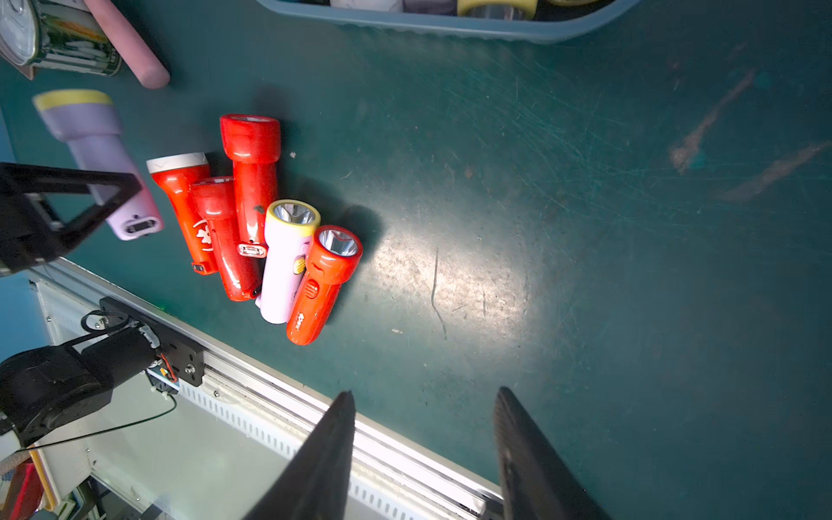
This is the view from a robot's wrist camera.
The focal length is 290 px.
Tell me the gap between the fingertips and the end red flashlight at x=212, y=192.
Approximately 27 centimetres.

